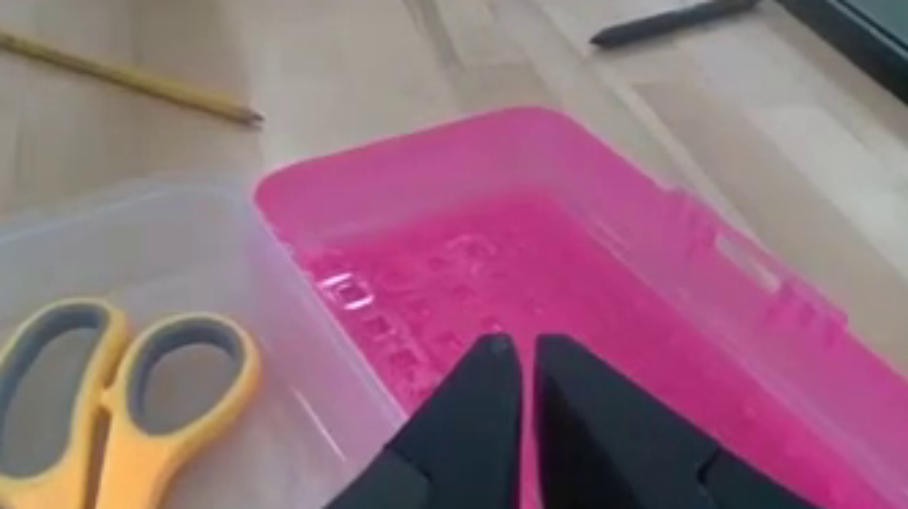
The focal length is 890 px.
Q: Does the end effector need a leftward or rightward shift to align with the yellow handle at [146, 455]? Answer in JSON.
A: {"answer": "left"}
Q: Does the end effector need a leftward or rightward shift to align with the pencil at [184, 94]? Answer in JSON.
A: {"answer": "left"}
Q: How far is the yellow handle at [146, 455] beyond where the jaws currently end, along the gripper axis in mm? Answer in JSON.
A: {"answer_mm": 97}
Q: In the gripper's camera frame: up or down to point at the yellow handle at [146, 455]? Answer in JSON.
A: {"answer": "down"}
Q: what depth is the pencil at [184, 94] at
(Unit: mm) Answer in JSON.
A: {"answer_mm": 388}
